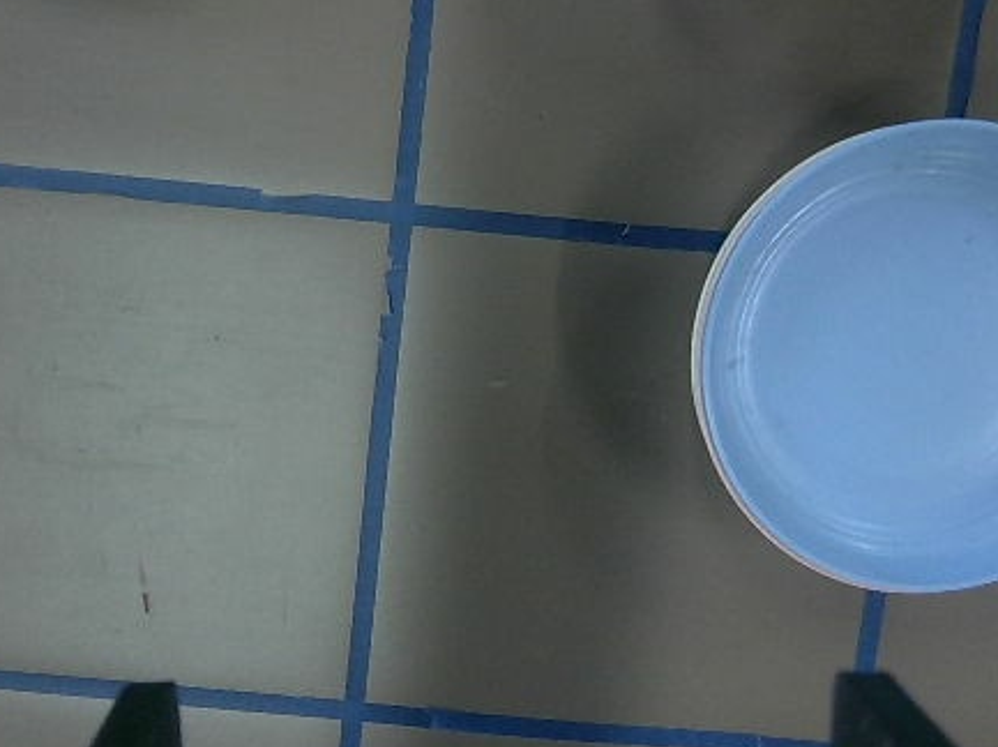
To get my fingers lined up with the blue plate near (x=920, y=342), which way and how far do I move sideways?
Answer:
216 mm to the right
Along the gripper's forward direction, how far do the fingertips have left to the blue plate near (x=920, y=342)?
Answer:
~334 mm
